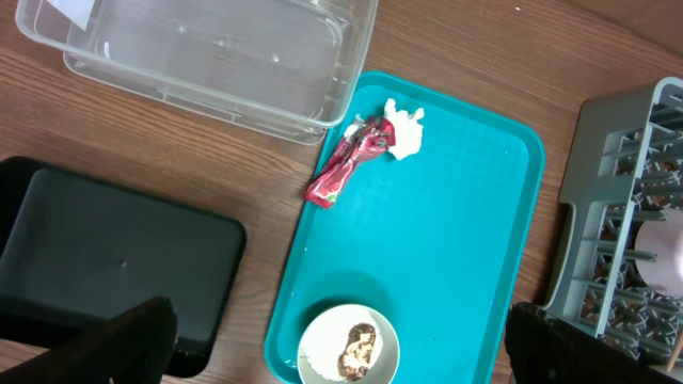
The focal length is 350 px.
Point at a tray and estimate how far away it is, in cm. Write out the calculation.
Location: (411, 250)
Edges: (301, 217), (515, 278)
Apparent span = √((515 - 301)² + (278 - 217)²) = 223 px
True span ≈ 30.5 cm
Distance from the camera = focal length × true span / apparent span = 350 × 30.5 / 223 = 47.9 cm
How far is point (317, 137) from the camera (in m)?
0.449
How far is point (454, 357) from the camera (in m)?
0.469
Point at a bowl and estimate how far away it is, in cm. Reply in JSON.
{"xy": [323, 341], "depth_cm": 42.7}
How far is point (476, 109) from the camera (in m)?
0.475
